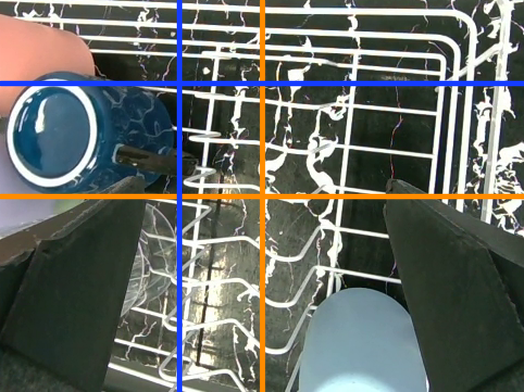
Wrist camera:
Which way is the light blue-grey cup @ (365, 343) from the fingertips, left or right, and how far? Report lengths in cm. Right: 5.4 centimetres
